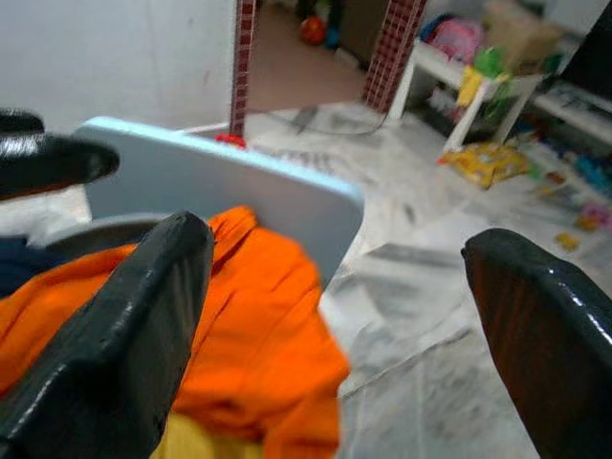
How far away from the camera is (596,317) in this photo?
0.203 feet

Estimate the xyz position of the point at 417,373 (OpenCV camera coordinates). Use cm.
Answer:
(29.1, 38.1, 100.2)

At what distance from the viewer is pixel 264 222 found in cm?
48.8

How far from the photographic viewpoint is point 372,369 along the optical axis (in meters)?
0.988

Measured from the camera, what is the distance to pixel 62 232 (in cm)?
39.7

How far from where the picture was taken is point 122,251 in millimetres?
314

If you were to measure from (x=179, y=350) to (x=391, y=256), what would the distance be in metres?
1.254

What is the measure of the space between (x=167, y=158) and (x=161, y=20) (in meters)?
0.937

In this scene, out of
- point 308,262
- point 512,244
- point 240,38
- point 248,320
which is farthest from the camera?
point 240,38

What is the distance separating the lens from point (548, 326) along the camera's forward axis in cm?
7.0

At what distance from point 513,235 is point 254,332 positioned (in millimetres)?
238

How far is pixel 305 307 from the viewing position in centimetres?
33.7

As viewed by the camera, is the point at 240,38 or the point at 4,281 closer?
the point at 4,281

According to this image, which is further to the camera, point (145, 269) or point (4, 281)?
point (4, 281)

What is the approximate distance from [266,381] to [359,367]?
30.49 inches

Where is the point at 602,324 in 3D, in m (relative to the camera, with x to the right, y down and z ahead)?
(0.047, 0.015, 0.061)

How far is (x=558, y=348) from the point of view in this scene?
0.068 meters

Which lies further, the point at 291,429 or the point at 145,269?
the point at 291,429

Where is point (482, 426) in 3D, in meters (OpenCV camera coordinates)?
(0.431, 0.483, 0.932)

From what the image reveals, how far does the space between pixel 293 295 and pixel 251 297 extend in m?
0.038

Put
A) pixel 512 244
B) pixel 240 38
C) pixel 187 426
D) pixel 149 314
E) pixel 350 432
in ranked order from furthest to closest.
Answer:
1. pixel 240 38
2. pixel 350 432
3. pixel 187 426
4. pixel 512 244
5. pixel 149 314

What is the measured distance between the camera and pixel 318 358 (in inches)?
11.81

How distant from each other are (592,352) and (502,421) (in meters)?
1.098
